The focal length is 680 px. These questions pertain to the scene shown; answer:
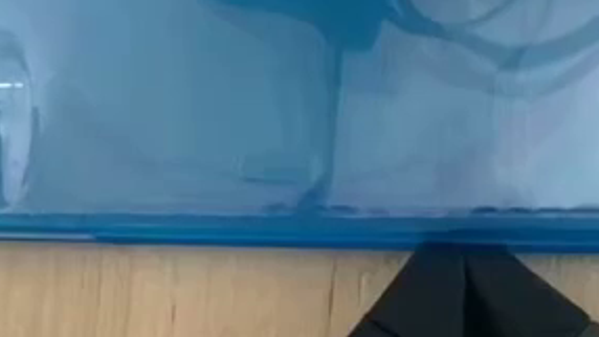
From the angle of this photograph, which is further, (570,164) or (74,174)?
(74,174)

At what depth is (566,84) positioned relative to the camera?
9.8 cm

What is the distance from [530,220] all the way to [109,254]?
67mm

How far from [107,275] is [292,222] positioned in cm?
3.2

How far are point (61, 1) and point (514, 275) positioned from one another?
89 mm

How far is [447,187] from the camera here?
0.10 meters

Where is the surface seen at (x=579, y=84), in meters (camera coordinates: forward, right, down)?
(0.098, 0.042, -0.013)

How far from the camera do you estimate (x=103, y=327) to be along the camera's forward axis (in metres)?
0.11

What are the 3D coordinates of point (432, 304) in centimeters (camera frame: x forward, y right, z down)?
(7.8, 1.6, 1.6)

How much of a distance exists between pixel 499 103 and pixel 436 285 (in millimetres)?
32

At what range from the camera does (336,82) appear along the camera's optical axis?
10.8cm

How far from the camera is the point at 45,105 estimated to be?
0.394 feet

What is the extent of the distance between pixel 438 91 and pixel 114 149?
53mm

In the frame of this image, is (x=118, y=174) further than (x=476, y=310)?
Yes

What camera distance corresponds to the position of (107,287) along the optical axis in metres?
0.11

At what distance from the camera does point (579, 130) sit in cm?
9.6

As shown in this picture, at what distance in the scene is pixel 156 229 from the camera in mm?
110

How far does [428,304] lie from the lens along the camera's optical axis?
0.08 metres

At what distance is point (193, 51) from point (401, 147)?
0.125 feet

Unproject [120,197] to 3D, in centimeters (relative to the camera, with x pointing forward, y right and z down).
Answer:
(11.3, -2.8, 0.5)
